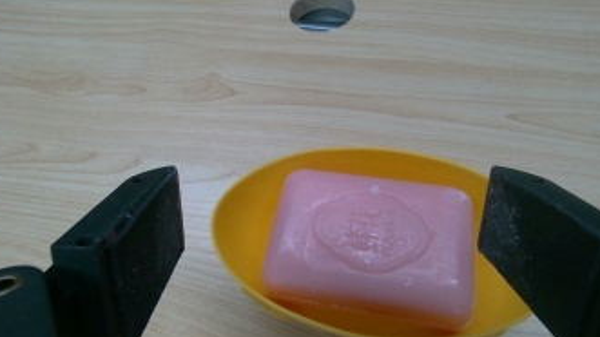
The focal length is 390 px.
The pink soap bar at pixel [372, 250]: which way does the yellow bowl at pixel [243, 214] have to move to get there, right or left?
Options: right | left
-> right
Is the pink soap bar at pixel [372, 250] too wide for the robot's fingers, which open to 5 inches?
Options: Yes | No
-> No
